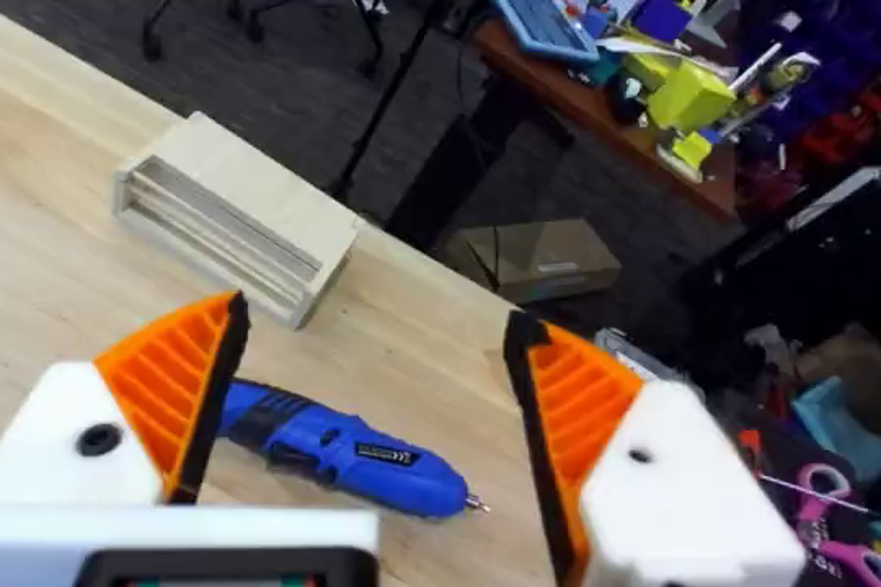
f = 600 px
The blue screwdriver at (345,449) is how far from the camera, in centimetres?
41.3 centimetres

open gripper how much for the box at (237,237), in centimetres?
11.6 centimetres

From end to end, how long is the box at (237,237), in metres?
0.187 metres

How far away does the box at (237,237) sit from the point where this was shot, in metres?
0.495 metres

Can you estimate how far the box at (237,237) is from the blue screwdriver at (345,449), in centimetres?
19.7 centimetres

